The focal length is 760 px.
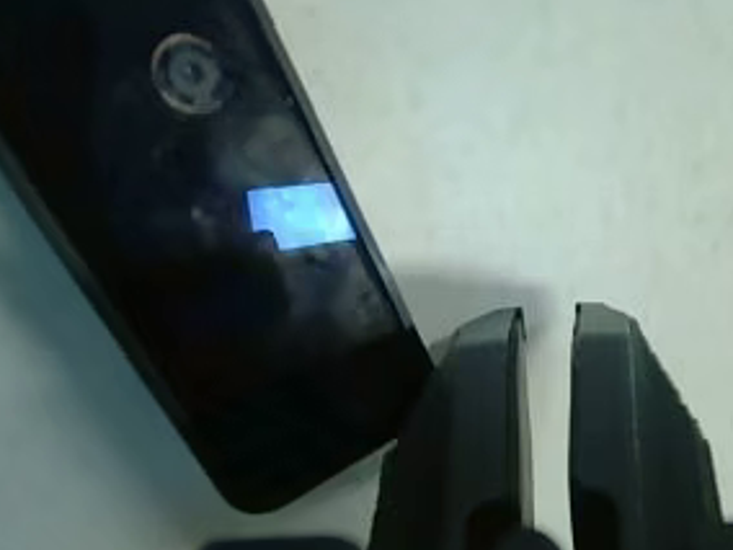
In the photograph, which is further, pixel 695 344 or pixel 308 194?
pixel 695 344

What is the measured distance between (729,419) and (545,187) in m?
0.063

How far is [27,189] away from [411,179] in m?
0.044

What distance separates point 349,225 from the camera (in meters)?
0.094

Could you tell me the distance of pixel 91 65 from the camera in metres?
0.084

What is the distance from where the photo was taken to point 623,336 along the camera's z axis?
0.301 ft

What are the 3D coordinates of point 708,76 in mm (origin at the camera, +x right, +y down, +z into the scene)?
(55, -33, 119)

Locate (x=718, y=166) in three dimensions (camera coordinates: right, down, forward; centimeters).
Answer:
(5.9, -1.9, 12.3)

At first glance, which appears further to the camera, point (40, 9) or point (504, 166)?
point (504, 166)

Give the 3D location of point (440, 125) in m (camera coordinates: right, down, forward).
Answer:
(0.010, -0.020, 0.106)

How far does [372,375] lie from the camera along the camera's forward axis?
9.8cm

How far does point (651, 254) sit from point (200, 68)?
0.074 meters

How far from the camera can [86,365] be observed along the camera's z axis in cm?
9.6

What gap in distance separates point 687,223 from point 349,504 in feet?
0.234

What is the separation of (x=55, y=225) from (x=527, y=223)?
0.060 meters

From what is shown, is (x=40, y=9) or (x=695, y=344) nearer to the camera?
(x=40, y=9)

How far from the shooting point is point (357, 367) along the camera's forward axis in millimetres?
97

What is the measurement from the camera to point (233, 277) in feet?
0.298

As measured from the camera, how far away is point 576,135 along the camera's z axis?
4.44 inches

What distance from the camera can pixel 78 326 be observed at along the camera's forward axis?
0.314 ft

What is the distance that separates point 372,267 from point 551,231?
0.107 ft
